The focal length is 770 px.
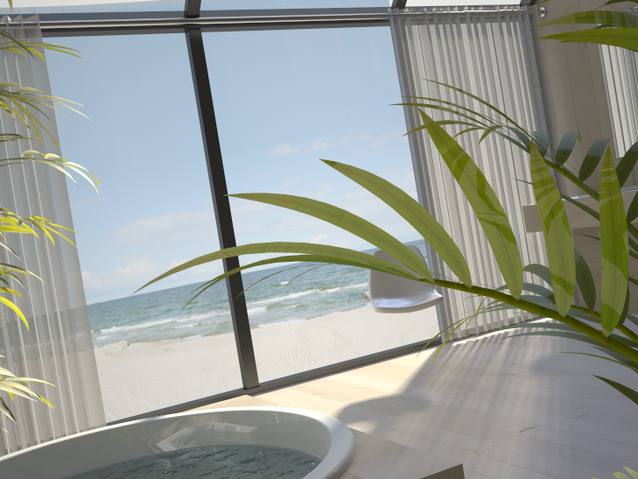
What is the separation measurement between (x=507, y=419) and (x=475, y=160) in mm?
2314

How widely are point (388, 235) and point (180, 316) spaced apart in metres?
14.3

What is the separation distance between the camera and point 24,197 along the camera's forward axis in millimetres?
3679

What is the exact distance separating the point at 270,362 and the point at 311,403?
1123 cm

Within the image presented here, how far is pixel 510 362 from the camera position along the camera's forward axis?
405 cm

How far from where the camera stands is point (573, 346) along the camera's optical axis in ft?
13.8

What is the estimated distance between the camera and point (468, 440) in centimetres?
286

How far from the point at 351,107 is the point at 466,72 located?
34.4 ft

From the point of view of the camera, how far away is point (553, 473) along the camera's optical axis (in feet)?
7.88

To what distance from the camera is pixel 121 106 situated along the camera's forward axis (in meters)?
14.3

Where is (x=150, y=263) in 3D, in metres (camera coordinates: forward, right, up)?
(14.34, -3.14, -0.44)

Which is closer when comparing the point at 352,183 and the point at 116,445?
the point at 116,445

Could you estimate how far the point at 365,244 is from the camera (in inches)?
605

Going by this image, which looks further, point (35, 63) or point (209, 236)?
point (209, 236)

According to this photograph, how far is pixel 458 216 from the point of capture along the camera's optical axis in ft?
16.0

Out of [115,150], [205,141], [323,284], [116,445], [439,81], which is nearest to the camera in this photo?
[116,445]

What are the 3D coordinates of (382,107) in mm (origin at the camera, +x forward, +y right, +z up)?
(15407, 1251, 2630)

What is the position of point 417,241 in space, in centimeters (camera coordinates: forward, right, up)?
(1549, 195, -3)

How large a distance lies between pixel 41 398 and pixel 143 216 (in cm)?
1320

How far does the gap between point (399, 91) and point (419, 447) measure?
1318cm

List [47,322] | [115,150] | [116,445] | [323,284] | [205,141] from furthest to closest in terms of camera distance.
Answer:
1. [323,284]
2. [115,150]
3. [205,141]
4. [47,322]
5. [116,445]

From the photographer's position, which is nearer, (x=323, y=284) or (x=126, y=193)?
(x=126, y=193)

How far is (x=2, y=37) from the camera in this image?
12.2ft
